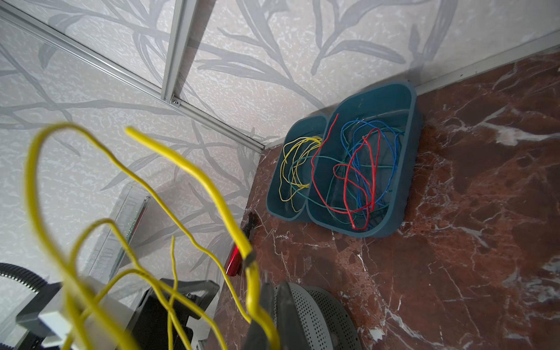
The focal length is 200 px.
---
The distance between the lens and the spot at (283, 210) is 52.2 cm.
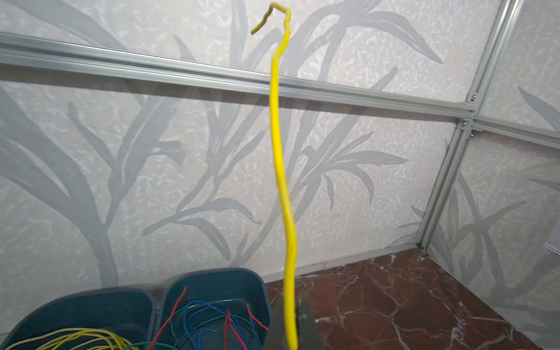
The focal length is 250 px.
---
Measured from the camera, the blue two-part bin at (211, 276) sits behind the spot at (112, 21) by 13.2 cm.
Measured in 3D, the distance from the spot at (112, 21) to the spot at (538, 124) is 81.2 cm.
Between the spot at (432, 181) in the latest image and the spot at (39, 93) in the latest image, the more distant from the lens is the spot at (432, 181) in the latest image.
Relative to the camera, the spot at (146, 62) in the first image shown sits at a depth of 56.0 cm.
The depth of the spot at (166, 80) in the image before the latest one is 54.7 cm.
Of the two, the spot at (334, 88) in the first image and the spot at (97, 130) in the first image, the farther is the spot at (97, 130) in the first image.
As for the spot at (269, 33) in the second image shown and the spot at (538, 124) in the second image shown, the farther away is the spot at (538, 124) in the second image shown.
